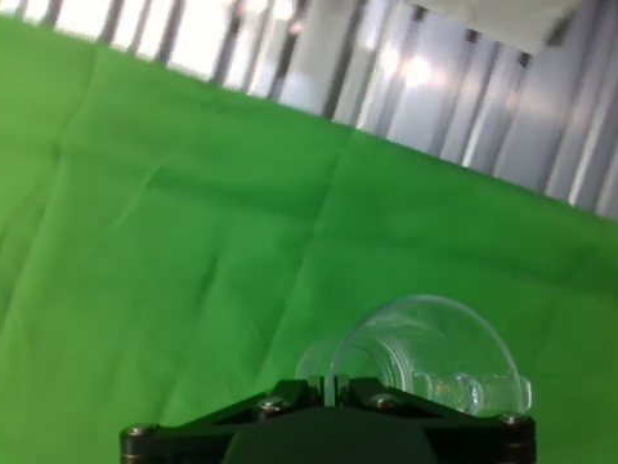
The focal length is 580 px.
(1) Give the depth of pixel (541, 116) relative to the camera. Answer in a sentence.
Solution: In this image, the depth of pixel (541, 116) is roughly 40.0 centimetres.
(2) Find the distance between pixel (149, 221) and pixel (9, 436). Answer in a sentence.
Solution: Measured in 3D, the distance from pixel (149, 221) to pixel (9, 436) is 17.6 centimetres.
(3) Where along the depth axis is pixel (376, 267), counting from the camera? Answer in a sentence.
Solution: From where the picture was taken, pixel (376, 267) is about 40.2 centimetres away.
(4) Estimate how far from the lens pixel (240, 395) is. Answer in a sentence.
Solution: Looking through the camera, pixel (240, 395) is about 40.8 centimetres away.
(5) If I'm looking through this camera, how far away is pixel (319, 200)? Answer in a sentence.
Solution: Judging by eye, pixel (319, 200) is 39.8 centimetres from the camera.
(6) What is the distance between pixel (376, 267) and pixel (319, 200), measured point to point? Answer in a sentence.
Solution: Going straight from pixel (376, 267) to pixel (319, 200) covers 6.1 centimetres.
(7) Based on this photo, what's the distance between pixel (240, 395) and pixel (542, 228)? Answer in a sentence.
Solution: Pixel (240, 395) and pixel (542, 228) sit about 23.8 centimetres from each other.
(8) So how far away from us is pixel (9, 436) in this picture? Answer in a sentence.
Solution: From the viewpoint of this photo, pixel (9, 436) is 41.2 centimetres away.
